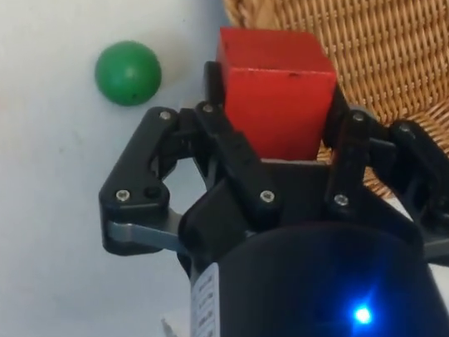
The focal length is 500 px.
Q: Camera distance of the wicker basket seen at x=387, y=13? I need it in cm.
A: 35.6
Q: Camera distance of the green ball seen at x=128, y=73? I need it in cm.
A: 32.2
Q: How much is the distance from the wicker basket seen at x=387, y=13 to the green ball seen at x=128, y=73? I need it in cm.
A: 18.6
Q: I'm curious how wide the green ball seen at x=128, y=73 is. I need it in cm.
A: 4.3
